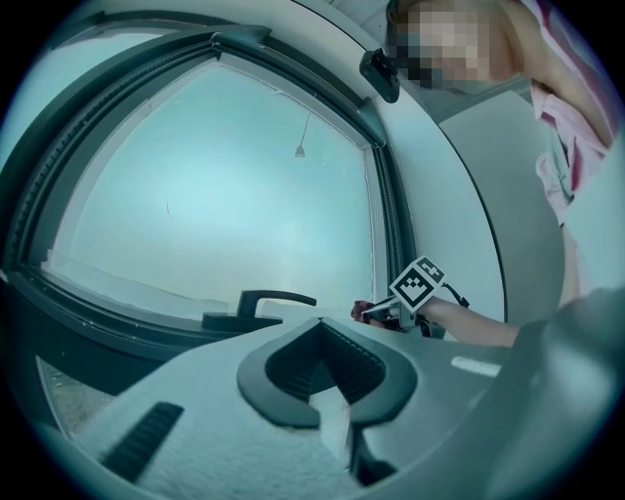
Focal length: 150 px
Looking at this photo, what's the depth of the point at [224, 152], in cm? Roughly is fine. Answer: 25cm.
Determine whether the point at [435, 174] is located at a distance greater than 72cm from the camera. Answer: Nope.
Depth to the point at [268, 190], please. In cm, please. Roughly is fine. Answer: 29cm.
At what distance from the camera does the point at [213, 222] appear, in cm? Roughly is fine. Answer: 22cm.
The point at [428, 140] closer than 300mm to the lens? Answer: Nope.
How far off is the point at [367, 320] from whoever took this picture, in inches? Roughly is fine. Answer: 12in.
